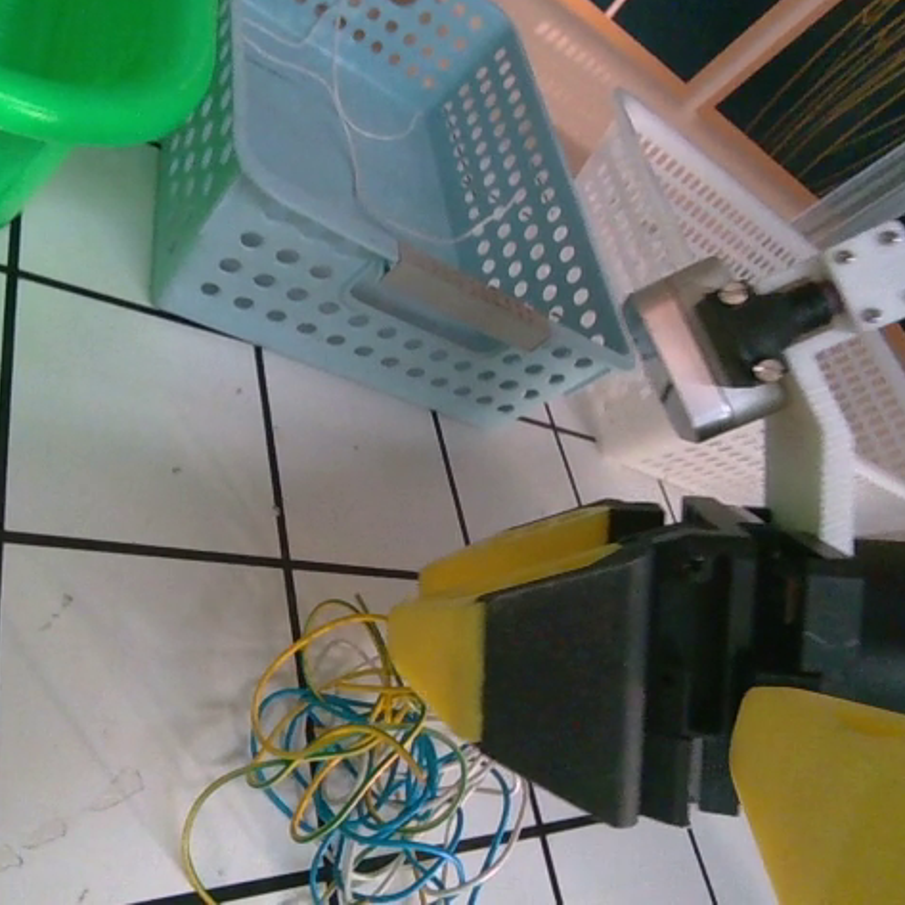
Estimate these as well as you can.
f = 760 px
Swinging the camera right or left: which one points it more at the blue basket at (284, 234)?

Left.

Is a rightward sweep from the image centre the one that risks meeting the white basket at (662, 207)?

Yes.

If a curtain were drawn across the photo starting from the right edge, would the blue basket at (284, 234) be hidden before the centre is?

No.

